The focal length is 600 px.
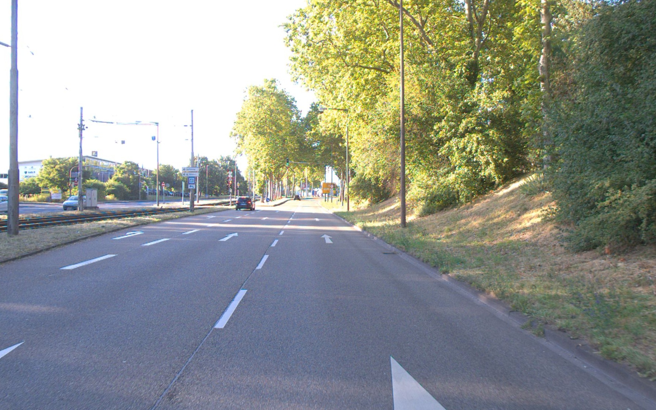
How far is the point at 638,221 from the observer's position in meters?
11.1

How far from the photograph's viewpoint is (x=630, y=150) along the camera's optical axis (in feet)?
33.1

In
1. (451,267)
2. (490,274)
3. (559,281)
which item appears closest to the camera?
(559,281)

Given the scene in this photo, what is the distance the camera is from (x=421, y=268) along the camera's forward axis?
44.4 feet

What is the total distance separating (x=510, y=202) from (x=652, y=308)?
14029 millimetres

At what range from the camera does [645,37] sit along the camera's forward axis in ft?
37.4

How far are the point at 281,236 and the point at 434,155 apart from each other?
9438 mm

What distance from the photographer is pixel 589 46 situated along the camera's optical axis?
12251 mm

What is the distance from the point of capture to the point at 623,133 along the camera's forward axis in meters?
11.2

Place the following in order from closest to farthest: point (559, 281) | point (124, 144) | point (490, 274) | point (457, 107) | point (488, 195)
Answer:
point (559, 281) → point (490, 274) → point (488, 195) → point (457, 107) → point (124, 144)

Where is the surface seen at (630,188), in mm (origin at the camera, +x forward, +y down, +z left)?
(10131, -278, -5150)

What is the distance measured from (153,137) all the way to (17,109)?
28672 millimetres

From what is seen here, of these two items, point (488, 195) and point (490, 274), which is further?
point (488, 195)

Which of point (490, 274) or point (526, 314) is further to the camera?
point (490, 274)

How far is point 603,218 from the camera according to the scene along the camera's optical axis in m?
10.1

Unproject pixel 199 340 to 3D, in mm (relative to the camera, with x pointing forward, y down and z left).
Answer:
(6496, 1409, 1394)

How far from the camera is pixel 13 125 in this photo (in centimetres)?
1863

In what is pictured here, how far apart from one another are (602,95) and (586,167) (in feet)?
4.68

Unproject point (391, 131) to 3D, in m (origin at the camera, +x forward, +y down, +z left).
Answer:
(29.90, -3.54, -3.20)

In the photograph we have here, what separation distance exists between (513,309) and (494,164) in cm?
1954

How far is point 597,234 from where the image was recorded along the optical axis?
35.9 feet

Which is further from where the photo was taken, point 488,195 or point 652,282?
point 488,195

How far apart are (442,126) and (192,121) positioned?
2644 cm
